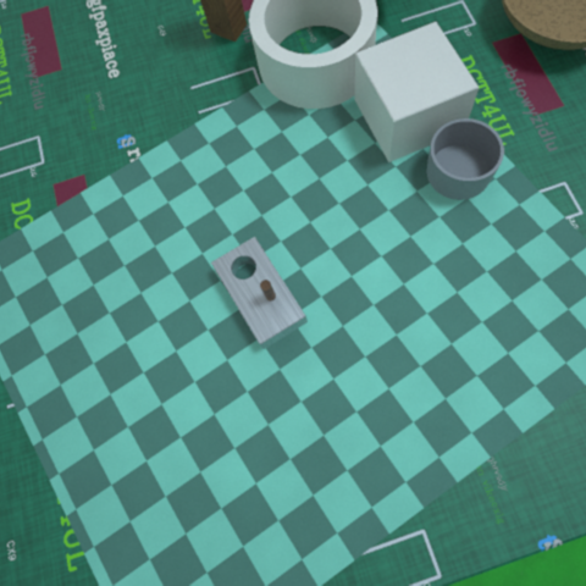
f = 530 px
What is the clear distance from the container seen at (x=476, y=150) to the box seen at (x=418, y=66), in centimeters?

0.4

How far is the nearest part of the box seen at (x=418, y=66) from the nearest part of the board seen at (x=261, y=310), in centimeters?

12.2

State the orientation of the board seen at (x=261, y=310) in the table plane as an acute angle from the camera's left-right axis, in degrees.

59

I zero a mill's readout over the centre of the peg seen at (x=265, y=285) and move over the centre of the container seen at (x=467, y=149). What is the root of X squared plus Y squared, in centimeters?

17.6

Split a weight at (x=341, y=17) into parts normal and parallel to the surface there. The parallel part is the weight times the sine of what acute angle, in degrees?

90

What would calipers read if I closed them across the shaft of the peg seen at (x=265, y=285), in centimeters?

0.8

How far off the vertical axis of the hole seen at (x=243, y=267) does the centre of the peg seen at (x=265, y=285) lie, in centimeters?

3.0

